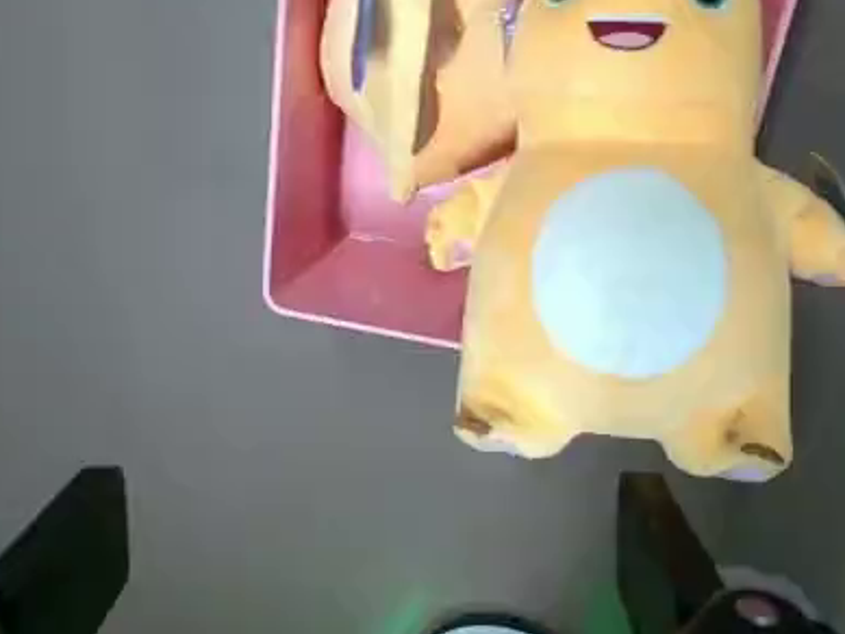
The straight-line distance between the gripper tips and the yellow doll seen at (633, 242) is 8.0 in.
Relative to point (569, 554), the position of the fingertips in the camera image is higher.
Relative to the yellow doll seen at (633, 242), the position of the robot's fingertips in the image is lower.
